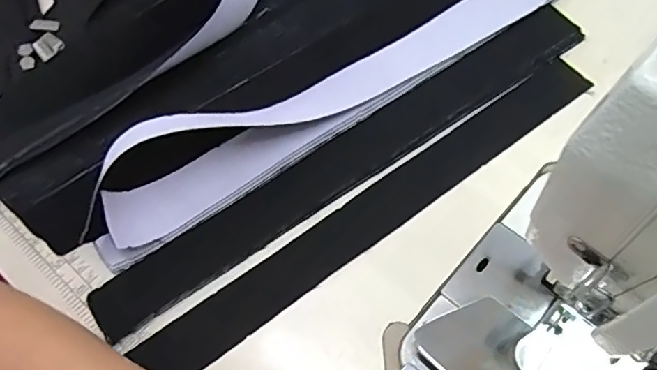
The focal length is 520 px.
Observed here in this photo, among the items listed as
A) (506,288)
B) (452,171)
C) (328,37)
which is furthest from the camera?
(328,37)

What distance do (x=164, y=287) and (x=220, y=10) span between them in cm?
18.6

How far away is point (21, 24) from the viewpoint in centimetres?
45.8

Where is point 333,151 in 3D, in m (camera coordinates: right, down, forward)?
(0.004, -0.023, 0.366)

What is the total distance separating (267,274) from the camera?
0.332 meters

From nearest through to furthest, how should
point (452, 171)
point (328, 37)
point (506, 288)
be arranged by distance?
point (506, 288), point (452, 171), point (328, 37)

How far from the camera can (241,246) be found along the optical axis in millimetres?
337

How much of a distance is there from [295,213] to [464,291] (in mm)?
119

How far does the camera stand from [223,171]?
1.181ft

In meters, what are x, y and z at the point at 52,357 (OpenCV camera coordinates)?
(-0.129, 0.081, 0.252)

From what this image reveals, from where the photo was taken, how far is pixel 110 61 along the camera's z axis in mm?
407

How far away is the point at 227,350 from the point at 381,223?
123mm

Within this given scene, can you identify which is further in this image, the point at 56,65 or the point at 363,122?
the point at 56,65

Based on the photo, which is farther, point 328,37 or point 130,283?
point 328,37

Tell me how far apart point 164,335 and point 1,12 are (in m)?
0.328

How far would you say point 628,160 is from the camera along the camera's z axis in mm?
130

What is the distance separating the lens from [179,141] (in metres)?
0.329

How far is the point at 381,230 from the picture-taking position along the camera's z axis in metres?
0.338

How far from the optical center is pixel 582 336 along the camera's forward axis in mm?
298

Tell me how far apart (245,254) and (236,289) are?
22mm

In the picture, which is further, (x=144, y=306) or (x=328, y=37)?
(x=328, y=37)

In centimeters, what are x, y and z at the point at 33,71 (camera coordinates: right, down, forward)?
(-22.3, -8.6, 42.1)

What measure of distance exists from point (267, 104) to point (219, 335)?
16.3cm
